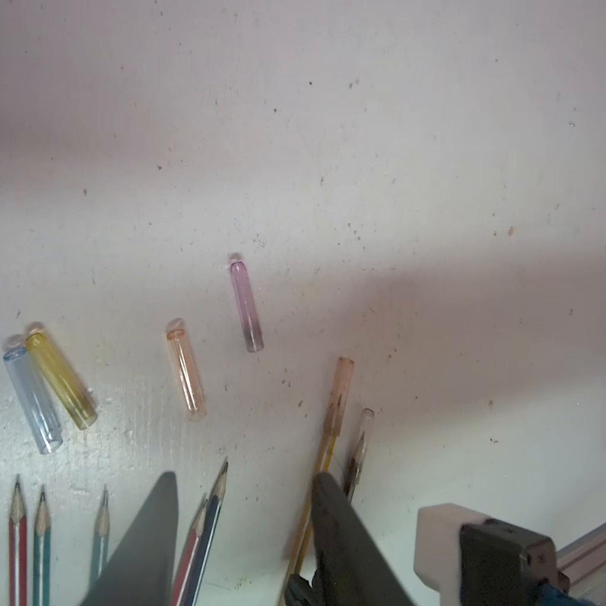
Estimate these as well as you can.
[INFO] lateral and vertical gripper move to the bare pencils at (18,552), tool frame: left: 4 in and down: 4 in
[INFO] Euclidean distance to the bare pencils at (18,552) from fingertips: 6 in
